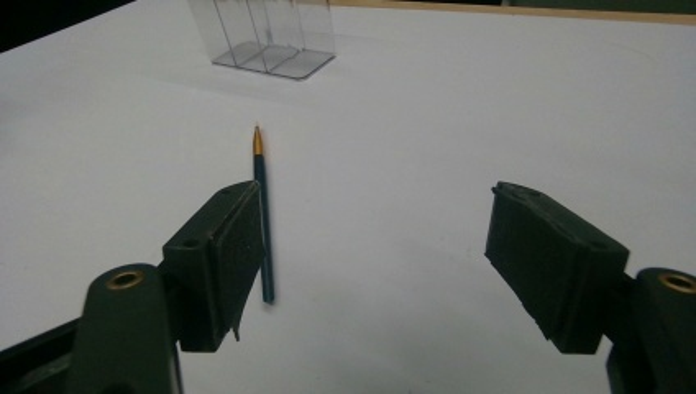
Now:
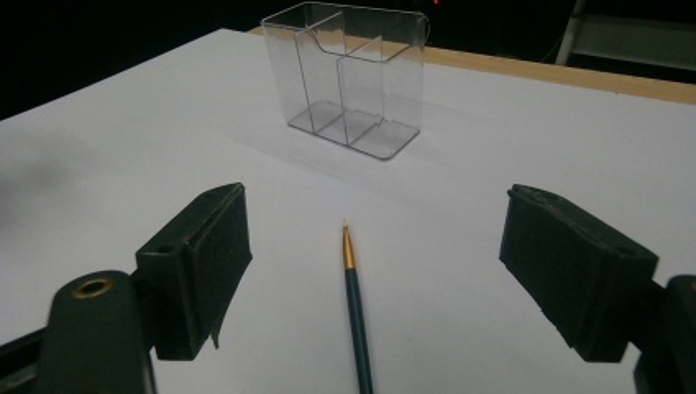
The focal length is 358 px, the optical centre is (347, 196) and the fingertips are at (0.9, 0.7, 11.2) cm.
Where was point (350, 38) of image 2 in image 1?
out of view
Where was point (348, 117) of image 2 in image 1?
[268, 52]
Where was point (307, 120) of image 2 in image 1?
[230, 58]
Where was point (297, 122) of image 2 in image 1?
[221, 60]
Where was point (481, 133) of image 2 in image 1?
[393, 57]
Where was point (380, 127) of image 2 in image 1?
[296, 56]
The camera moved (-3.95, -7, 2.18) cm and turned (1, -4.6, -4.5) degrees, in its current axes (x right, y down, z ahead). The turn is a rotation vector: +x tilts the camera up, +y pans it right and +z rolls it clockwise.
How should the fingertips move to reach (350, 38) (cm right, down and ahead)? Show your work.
Same point in image 1: out of view, so can't triangulate
Depth by eye ≈ 31.7 cm
Right of the camera = (x - centre x) * depth / focal length = (350 - 347) * 31.7 / 358 = 0.3 cm
Down from the camera = (y - centre y) * depth / focal length = (38 - 196) * 31.7 / 358 = -14.0 cm
From the fingertips = (right, down, depth) - fingertips = (0.3, -14.0, 31.7) - (0.9, 0.7, 11.2) = (-0.6, -14.7, 20.5) cm
Would the fingertips close on that exact spot? no
